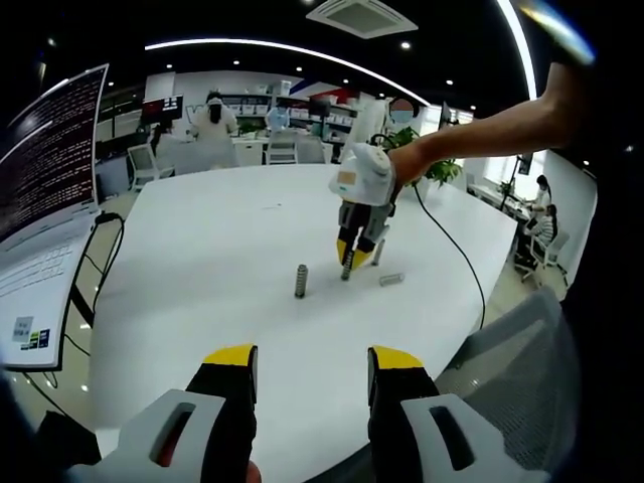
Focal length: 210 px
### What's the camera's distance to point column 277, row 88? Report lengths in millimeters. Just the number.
4360

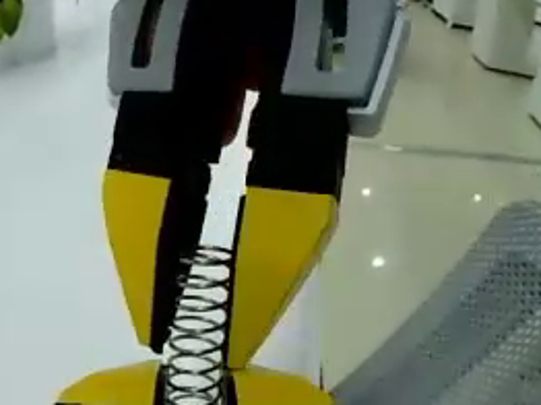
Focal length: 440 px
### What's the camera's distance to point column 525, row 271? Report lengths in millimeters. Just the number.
163

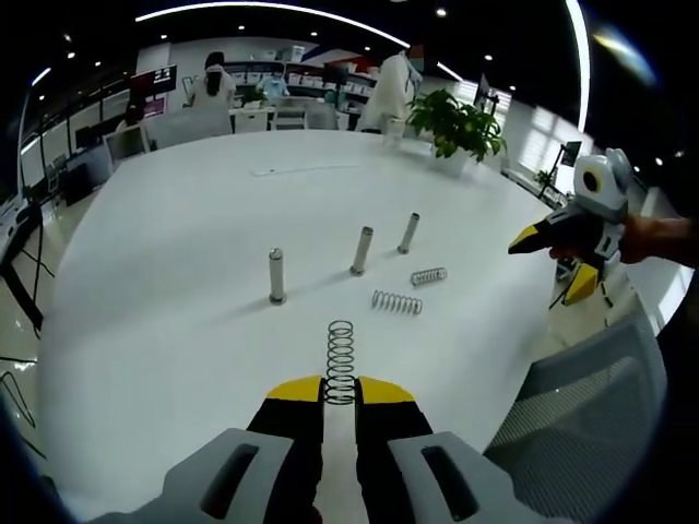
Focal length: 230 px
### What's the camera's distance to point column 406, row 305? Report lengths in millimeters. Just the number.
235

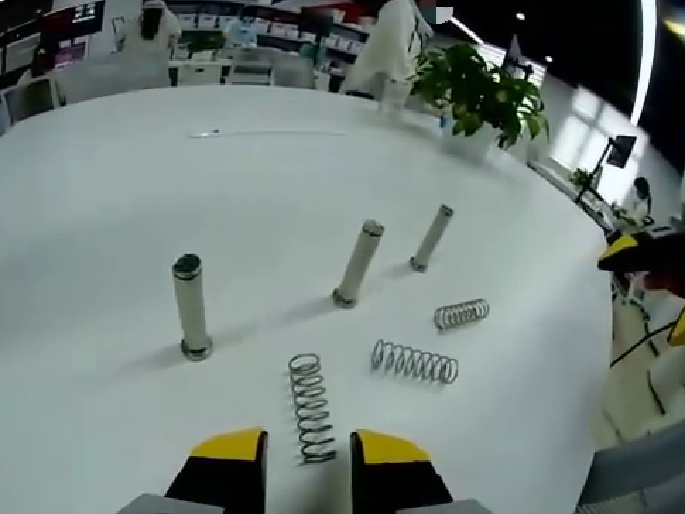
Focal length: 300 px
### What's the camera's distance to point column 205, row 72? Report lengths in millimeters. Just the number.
2148

